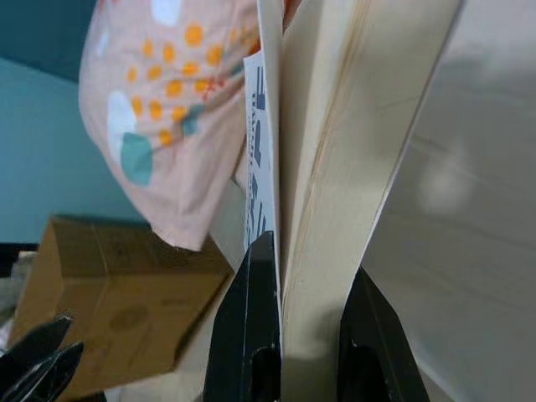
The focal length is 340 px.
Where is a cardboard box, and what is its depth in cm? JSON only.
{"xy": [136, 293], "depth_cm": 77.4}
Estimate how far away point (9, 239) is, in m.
0.79
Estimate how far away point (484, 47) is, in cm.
18.1
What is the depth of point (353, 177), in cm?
6.0
